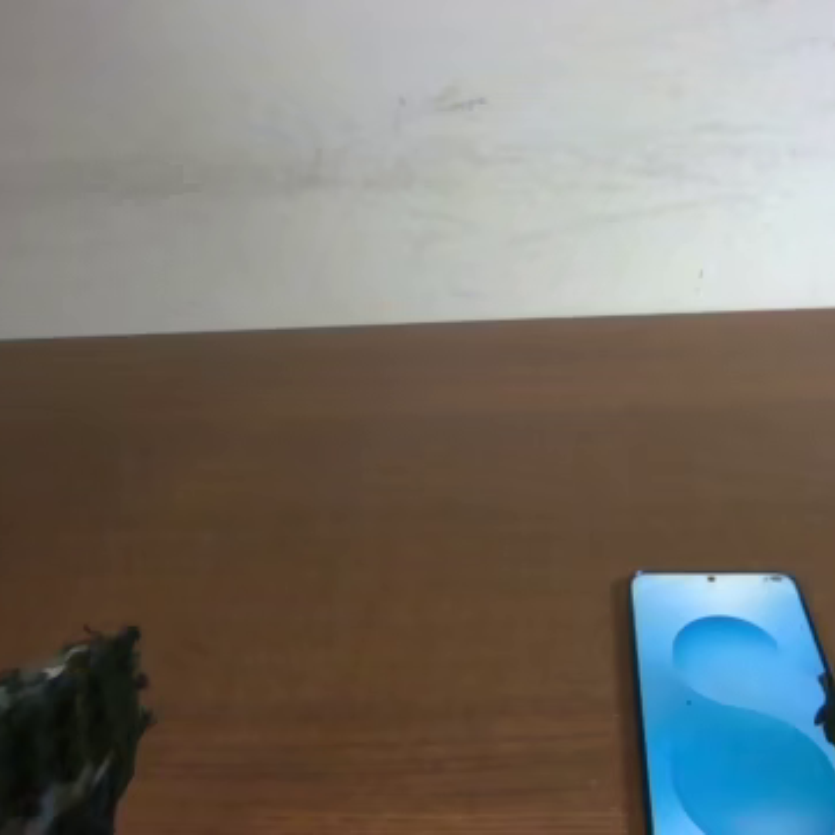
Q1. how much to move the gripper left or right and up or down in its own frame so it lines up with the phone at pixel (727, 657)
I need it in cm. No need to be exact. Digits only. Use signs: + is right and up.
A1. [9, -15]

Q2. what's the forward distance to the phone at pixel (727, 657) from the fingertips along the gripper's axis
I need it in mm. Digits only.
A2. 157

